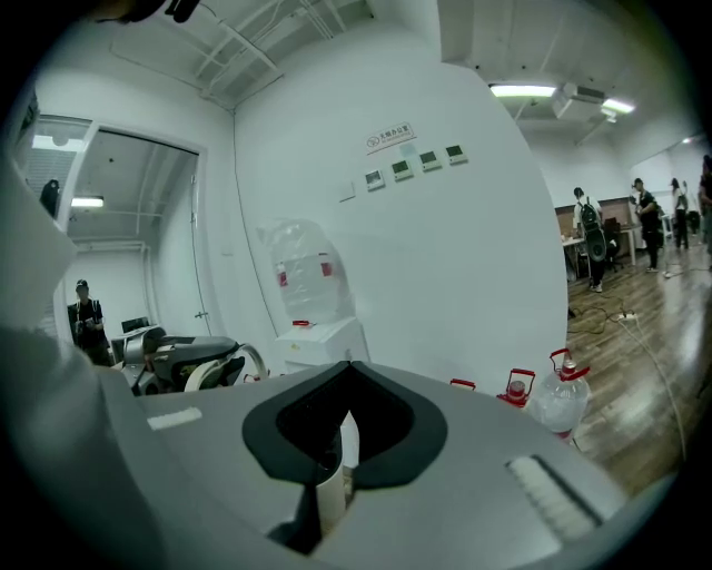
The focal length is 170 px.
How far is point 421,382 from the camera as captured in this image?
0.260 ft

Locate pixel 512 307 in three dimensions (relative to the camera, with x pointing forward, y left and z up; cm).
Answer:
(51.8, -61.6, -9.7)

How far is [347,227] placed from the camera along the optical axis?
0.736 meters

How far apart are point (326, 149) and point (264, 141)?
0.579m

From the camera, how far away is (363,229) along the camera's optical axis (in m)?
0.711

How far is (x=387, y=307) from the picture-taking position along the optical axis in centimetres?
71.3

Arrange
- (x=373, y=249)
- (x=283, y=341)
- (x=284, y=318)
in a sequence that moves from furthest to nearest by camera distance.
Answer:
(x=284, y=318) → (x=373, y=249) → (x=283, y=341)

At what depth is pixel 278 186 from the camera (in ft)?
2.789

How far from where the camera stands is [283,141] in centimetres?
81.6

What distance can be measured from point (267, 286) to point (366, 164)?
84.2cm

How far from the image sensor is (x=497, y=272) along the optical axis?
0.532 m

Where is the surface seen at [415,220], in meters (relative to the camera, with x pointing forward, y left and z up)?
(0.628, -0.238, 0.249)

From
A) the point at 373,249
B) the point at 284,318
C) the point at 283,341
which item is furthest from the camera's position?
the point at 284,318

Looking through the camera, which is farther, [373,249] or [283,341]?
[373,249]

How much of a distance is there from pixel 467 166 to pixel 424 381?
794 mm

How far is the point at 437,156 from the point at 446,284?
531mm

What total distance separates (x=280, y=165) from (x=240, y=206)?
1.379 feet

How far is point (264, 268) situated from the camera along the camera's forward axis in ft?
3.031

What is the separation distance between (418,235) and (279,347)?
71.4cm

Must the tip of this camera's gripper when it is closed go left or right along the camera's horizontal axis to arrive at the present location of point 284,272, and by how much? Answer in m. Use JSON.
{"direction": "left", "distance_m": 0.268}

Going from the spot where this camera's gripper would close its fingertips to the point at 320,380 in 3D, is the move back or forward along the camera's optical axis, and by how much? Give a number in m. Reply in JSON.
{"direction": "back", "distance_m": 0.022}

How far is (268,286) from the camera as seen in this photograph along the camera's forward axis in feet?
3.035

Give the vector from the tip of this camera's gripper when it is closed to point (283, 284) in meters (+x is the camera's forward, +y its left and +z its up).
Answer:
(0.518, 0.277, 0.048)

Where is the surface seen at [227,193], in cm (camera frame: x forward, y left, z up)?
(100.4, 97.8, 68.6)

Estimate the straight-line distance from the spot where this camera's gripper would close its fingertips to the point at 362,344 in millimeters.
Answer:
698

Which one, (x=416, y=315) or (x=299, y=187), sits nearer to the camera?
(x=416, y=315)

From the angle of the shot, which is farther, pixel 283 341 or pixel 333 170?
pixel 333 170
